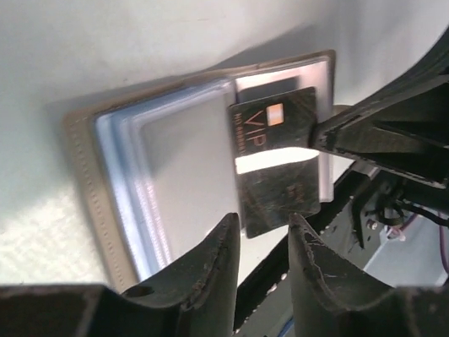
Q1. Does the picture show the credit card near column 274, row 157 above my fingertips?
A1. yes

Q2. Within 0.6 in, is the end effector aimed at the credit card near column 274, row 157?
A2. no

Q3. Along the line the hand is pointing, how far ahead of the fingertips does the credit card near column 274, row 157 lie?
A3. 6.1 cm

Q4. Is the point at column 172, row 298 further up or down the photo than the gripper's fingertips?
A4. down

